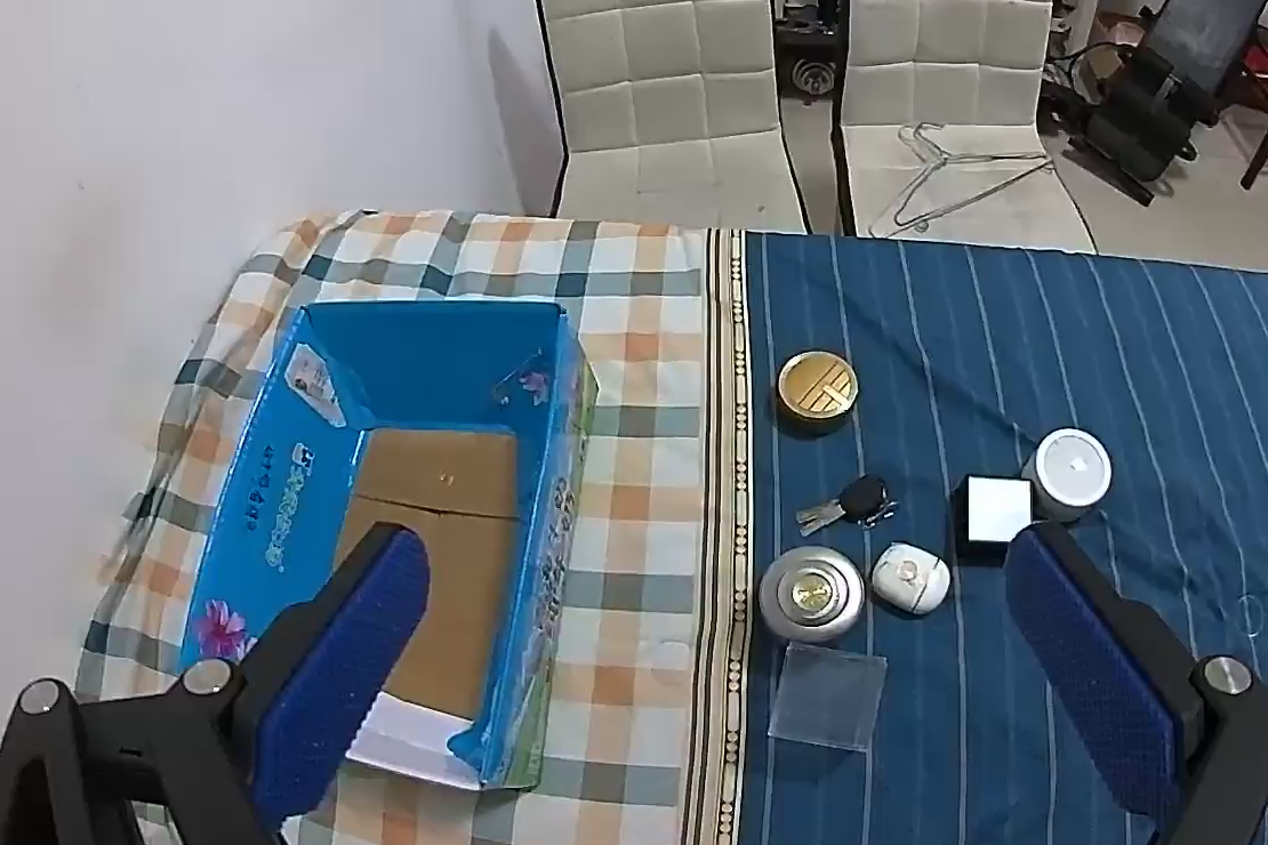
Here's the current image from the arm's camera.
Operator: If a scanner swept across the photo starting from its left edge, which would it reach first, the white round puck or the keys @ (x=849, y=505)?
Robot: the keys
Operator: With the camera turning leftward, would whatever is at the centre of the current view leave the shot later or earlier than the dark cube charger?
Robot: later
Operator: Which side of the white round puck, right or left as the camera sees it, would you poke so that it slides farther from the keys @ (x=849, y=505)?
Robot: left
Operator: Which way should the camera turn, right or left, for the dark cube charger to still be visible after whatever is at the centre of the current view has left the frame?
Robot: right
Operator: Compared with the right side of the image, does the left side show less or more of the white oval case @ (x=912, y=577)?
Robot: less
